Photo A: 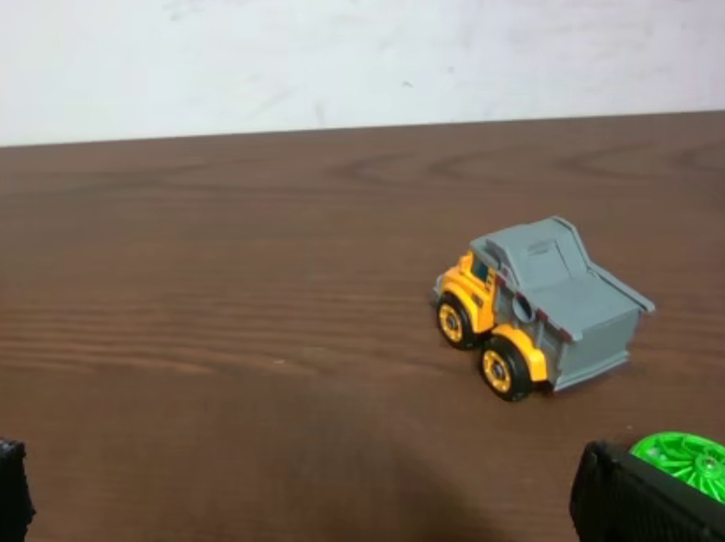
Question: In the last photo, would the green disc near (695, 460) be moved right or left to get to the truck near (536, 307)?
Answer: Left.

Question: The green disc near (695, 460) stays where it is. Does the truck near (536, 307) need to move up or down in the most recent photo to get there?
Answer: Down.

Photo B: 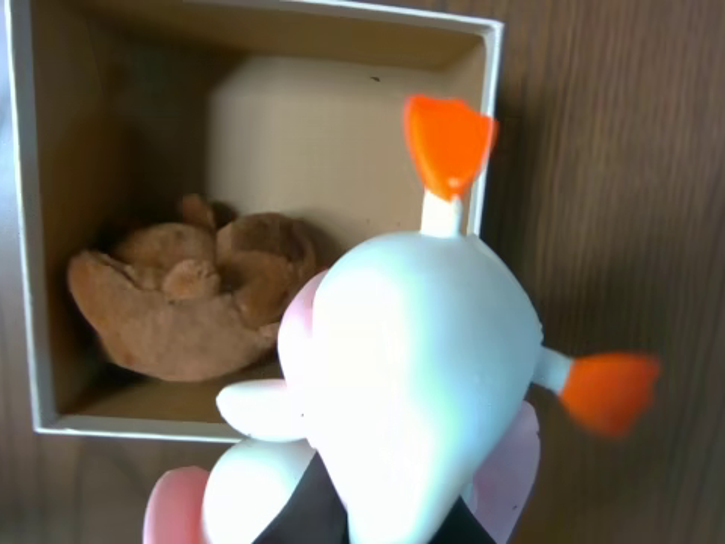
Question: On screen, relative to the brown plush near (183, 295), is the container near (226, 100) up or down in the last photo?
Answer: Up.

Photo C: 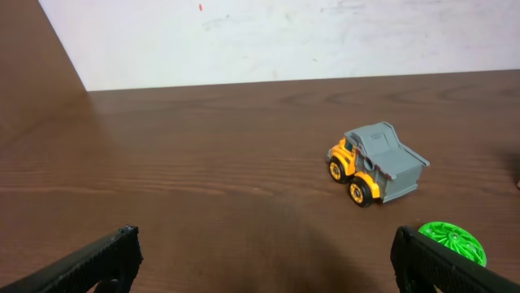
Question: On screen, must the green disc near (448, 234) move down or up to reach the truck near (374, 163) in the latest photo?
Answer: Up.

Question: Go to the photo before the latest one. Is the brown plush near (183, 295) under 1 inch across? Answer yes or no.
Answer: No.

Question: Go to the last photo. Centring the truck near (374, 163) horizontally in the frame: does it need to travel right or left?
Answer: Left.

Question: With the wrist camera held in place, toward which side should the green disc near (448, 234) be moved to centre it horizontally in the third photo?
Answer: Left.

